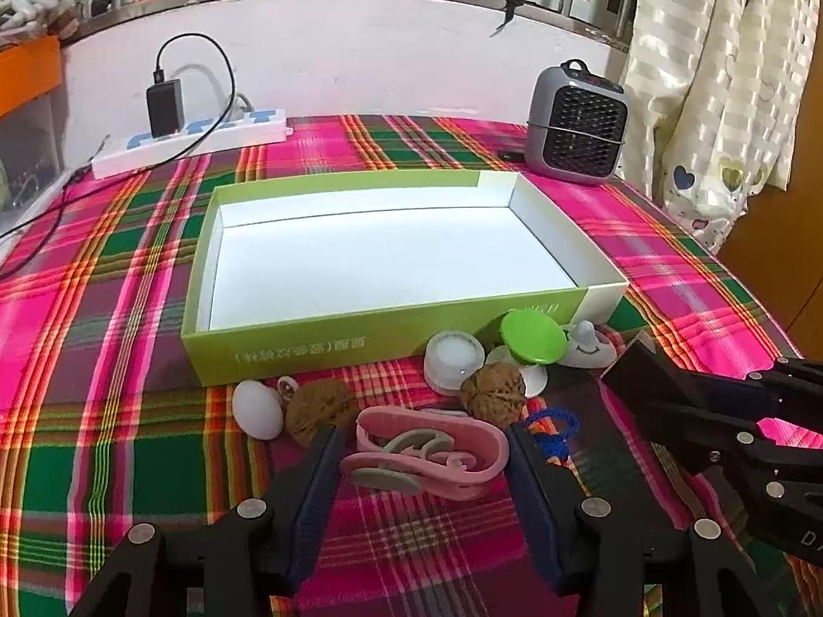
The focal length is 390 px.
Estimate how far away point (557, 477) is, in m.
0.087
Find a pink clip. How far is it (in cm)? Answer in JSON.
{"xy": [459, 467], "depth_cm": 11.0}
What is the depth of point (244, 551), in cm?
6.2
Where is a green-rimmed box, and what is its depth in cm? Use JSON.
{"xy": [311, 270], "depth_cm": 23.4}
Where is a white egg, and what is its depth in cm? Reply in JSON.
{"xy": [258, 413], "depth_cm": 14.2}
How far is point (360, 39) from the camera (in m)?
0.429
